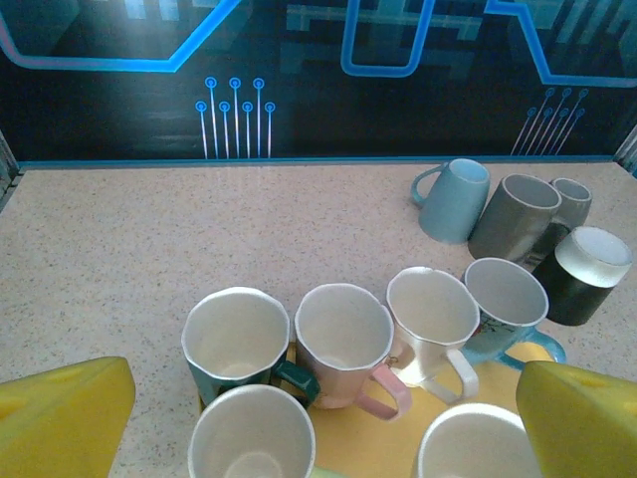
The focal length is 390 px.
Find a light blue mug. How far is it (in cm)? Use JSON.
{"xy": [452, 208], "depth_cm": 53.7}
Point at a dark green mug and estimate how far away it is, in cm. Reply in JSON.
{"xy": [235, 336], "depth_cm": 34.5}
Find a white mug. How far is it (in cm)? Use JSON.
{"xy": [476, 440], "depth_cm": 23.9}
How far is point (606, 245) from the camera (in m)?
0.445
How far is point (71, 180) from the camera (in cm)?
58.7
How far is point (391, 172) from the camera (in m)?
0.693
